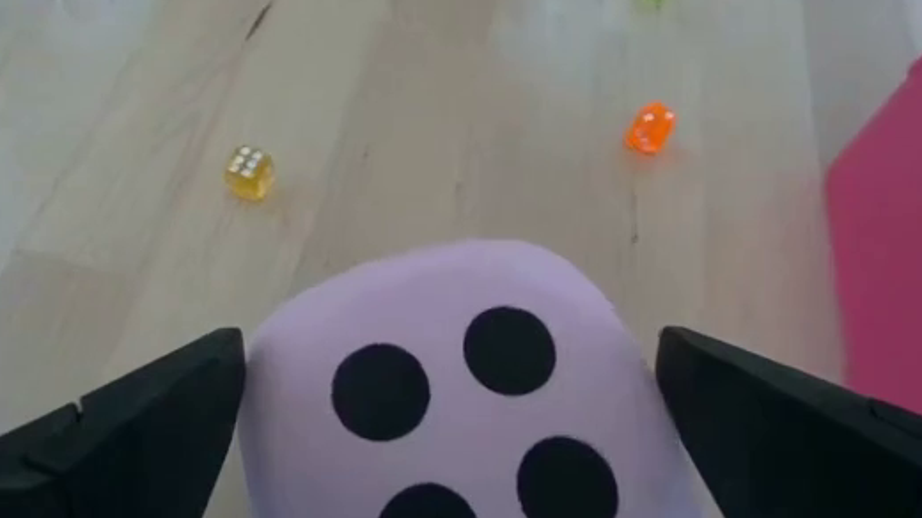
<question>The orange die at (651, 128) is the target. How far do I shift sideways and vertically to align? [centimetres] Just the number. Positive means left and up.</question>
<answer>[-8.6, 2.5]</answer>
<question>Distance the end effector must still advance to draw even with the orange die at (651, 128)? [centimetres] Just the number.</question>
<answer>12.9</answer>
